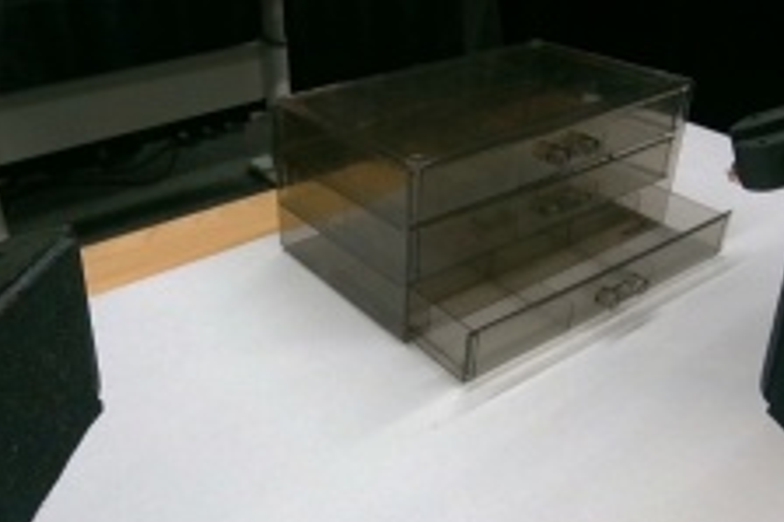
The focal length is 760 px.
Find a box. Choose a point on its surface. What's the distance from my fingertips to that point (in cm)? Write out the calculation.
Where the fingertips would meet: at (446, 308), depth: about 11.2 cm
Box: at (491, 190), depth: about 41.2 cm
Forward = object depth - fingertip depth = 41.2 - 11.2 = 30.0 cm
Right of the fingertips: about 5.1 cm
Down from the fingertips: about -5.8 cm
Total distance = sqrt(forward^2 + right^2 + down^2) = sqrt(30.0^2 + 5.1^2 + (-5.8)^2) = 31.0 cm
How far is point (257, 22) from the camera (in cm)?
217.2
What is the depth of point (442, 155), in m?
0.38
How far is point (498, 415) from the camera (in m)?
0.38
